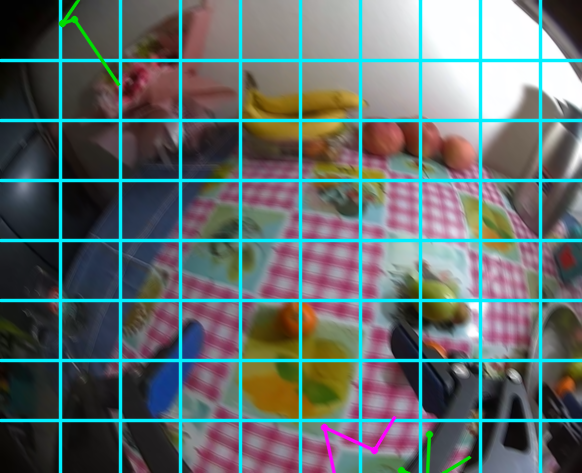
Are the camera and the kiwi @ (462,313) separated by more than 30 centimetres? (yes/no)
No.
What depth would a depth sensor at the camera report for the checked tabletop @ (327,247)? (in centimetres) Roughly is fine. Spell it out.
Twenty-six centimetres.
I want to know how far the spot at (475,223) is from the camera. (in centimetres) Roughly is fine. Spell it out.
Twenty-five centimetres.
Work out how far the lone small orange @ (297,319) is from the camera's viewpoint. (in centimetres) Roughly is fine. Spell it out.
Nineteen centimetres.
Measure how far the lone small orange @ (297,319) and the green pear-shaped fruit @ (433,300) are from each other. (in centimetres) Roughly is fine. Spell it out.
Thirteen centimetres.
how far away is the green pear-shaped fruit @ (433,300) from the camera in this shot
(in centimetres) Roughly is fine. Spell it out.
Eighteen centimetres.
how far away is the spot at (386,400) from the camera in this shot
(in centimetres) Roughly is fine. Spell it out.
Seventeen centimetres.
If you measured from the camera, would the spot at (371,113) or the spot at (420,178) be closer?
The spot at (420,178).
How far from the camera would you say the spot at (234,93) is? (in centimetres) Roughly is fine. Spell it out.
Twenty-nine centimetres.
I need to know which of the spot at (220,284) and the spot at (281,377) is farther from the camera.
The spot at (220,284).
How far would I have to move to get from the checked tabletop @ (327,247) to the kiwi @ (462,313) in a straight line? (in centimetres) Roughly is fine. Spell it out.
Seventeen centimetres.
